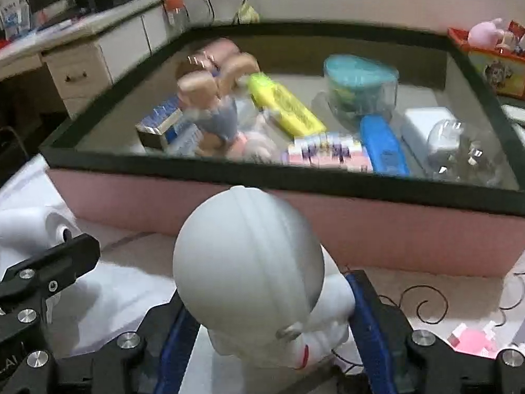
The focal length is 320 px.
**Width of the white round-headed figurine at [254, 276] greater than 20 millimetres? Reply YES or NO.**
YES.

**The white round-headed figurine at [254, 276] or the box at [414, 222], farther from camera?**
box

